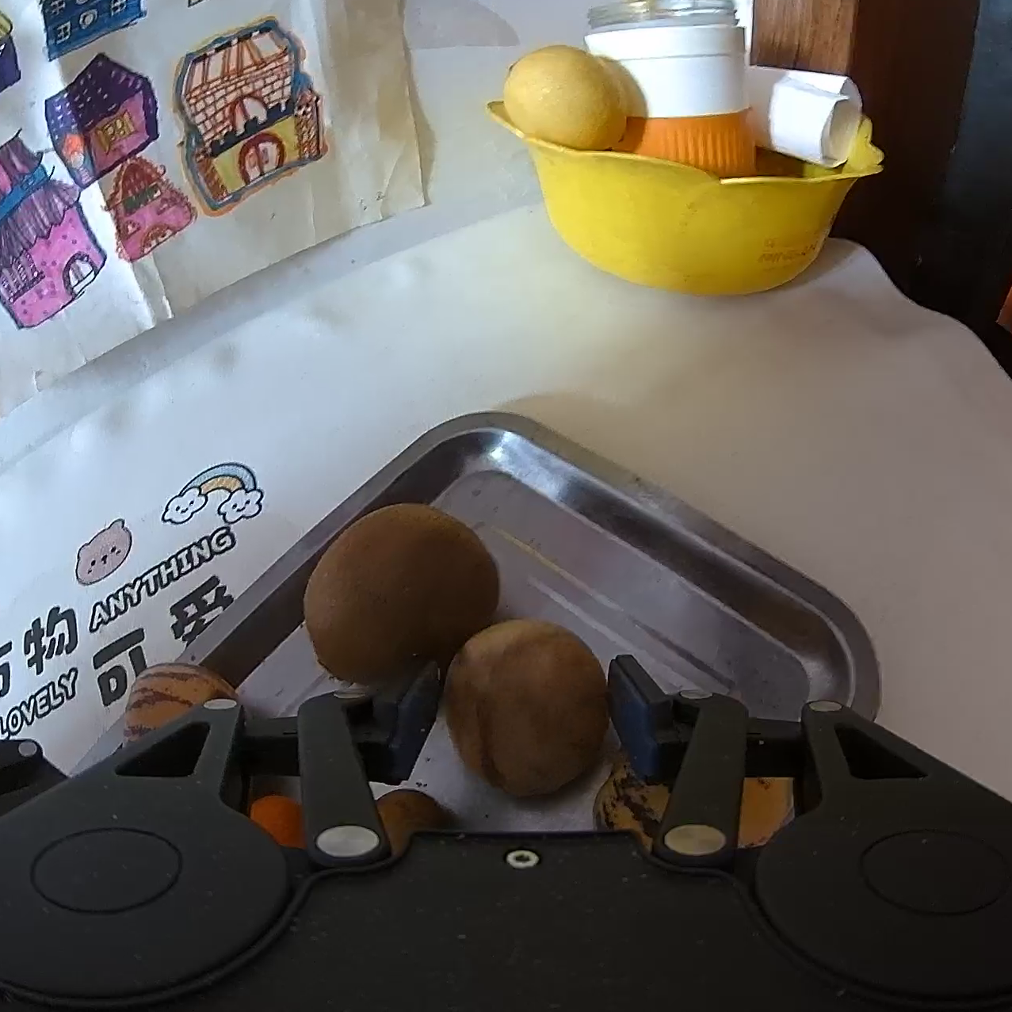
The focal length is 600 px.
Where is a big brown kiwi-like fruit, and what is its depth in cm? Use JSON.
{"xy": [402, 593], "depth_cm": 17.7}
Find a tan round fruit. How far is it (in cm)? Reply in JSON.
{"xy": [526, 708], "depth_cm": 12.7}
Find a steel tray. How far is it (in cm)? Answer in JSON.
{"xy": [675, 537], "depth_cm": 21.5}
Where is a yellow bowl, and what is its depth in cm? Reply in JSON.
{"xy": [699, 220], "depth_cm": 24.2}
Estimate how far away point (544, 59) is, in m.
0.208
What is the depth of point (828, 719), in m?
0.081
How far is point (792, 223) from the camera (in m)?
0.242
